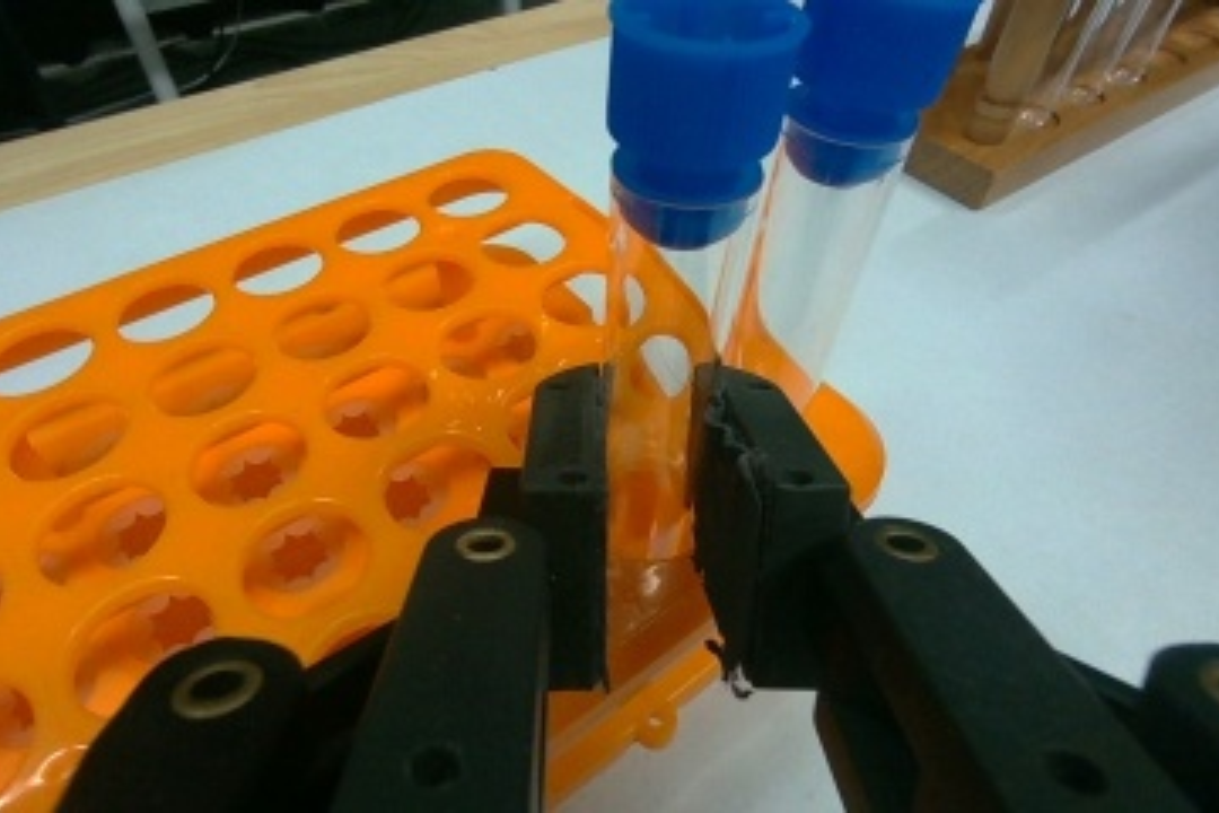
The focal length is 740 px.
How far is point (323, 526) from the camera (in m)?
0.110
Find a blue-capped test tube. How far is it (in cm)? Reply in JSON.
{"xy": [885, 42], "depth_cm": 6.4}
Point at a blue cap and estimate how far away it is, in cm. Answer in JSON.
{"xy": [706, 52], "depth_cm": 4.9}
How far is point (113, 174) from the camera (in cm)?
30.0
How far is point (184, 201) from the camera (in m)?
0.251
